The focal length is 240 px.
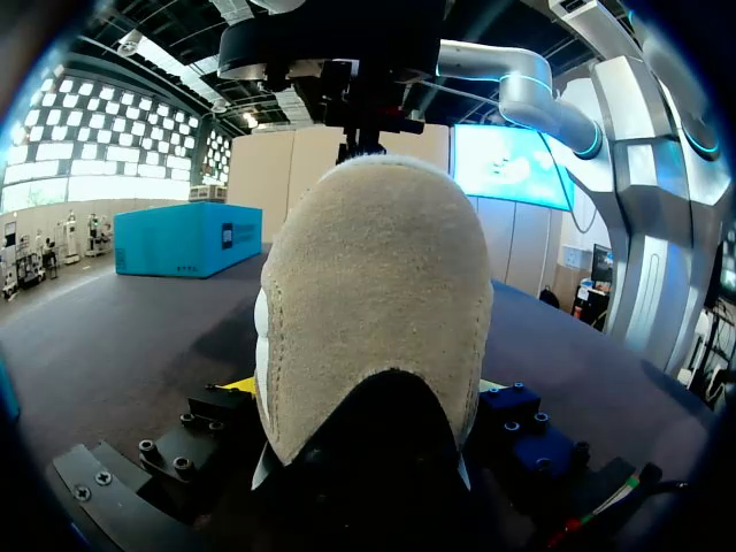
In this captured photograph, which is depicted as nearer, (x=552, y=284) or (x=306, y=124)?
(x=552, y=284)

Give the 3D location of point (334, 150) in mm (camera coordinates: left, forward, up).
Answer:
(313, 2135, 1297)

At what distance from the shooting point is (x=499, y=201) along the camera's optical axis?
84.05 inches

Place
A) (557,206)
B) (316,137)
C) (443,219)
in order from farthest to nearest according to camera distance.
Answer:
(316,137) > (557,206) > (443,219)

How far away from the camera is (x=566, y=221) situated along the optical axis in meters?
2.130

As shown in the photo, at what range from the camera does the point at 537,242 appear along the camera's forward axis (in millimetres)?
2148

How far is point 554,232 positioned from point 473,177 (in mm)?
1462

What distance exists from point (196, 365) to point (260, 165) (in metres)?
2.689

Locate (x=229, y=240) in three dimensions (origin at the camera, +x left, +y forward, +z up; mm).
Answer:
(302, 474, 90)

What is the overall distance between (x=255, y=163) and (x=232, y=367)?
2727mm

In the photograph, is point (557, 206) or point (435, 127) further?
point (435, 127)

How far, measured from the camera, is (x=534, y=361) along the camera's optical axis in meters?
0.184

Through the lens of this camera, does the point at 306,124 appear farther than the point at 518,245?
Yes

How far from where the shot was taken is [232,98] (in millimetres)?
3775

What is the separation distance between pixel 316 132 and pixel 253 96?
3755 mm

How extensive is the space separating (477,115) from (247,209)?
17.080ft

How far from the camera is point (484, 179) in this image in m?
1.682

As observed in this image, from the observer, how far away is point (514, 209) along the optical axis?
2132 mm

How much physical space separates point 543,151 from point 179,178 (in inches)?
261.11

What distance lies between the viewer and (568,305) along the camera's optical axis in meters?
2.025

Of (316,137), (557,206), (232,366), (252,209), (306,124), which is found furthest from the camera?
(306,124)

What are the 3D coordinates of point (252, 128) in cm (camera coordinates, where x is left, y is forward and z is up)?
(303.6, 504.7, 411.1)

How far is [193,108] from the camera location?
11.899 feet
